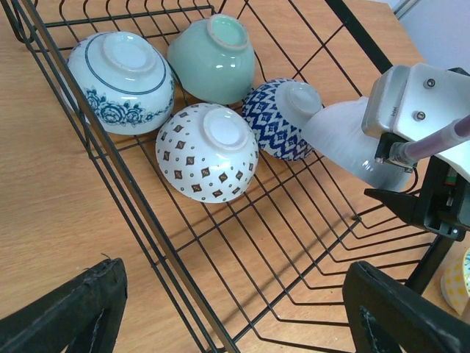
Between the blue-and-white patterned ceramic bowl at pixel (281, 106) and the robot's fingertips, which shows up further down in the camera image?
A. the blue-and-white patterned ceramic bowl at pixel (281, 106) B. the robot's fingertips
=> B
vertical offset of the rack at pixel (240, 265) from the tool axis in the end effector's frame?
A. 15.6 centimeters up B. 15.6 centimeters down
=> B
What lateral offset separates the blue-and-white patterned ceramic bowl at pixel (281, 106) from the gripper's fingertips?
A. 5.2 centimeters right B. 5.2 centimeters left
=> A
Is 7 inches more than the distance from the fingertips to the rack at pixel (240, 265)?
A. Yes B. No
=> B
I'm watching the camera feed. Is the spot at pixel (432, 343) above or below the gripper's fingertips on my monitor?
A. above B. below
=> B
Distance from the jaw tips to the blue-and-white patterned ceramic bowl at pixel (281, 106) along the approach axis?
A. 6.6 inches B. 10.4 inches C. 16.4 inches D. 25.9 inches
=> B
